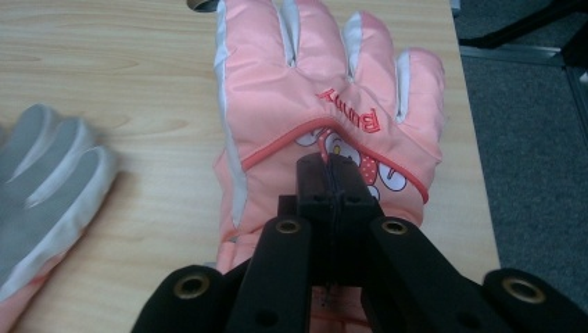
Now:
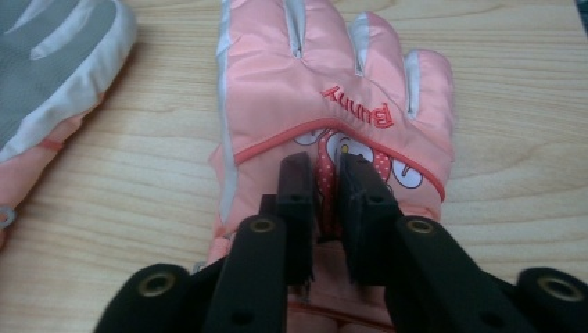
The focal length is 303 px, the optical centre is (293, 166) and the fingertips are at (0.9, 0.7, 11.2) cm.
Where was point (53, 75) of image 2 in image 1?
[44, 223]
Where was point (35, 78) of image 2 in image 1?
[29, 226]
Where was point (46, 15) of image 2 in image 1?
[42, 162]
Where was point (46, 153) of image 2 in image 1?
[34, 287]
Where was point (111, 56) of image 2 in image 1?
[92, 198]
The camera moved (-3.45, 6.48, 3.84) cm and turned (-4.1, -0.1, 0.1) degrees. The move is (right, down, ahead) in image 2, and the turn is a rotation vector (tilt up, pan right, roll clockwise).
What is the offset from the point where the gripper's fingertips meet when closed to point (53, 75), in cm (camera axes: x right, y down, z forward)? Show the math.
In image 1: (44, 223)
Lens distortion: small
Without the rotation = (44, 223) rotated by (4.1, 0.1, -0.1) degrees = (48, 201)
Shift in y = 201 - 75 = 126 px
Pixels from centre = 201 - 166 = 35 px
Depth = (focal length × move down - pixels from centre × move ahead) / shift = (303 × 6.48 - 35 × 3.84) / 126 = (1963.44 - 134.4) / 126 = 1829.04 / 126 = 14.5 cm
Right of the camera = (x - centre x) × depth / focal length = (53 - 293) × 14.5 / 303 = -11.5 cm
Down from the camera = (y - centre y) × depth / focal length = (75 - 166) × 14.5 / 303 = -4.4 cm
From the fingertips = (right, down, depth) - fingertips = (-11.5, -4.4, 14.5) - (0.9, 0.7, 11.2) = (-12.4, -5.1, 3.3) cm
Would closing now pinch that exact spot? no
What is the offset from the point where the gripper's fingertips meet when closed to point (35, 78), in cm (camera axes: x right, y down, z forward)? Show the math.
In image 1: (29, 226)
Lens distortion: small
Without the rotation = (29, 226) rotated by (4.1, 0.1, -0.1) degrees = (33, 204)
Shift in y = 204 - 78 = 126 px
Pixels from centre = 204 - 166 = 38 px
Depth = (focal length × move down - pixels from centre × move ahead) / shift = (303 × 6.48 - 38 × 3.84) / 126 = (1963.44 - 145.92) / 126 = 1817.52 / 126 = 14.4 cm
Right of the camera = (x - centre x) × depth / focal length = (35 - 293) × 14.4 / 303 = -12.3 cm
Down from the camera = (y - centre y) × depth / focal length = (78 - 166) × 14.4 / 303 = -4.2 cm
From the fingertips = (right, down, depth) - fingertips = (-12.3, -4.2, 14.4) - (0.9, 0.7, 11.2) = (-13.2, -4.9, 3.2) cm
Would closing now pinch that exact spot? no
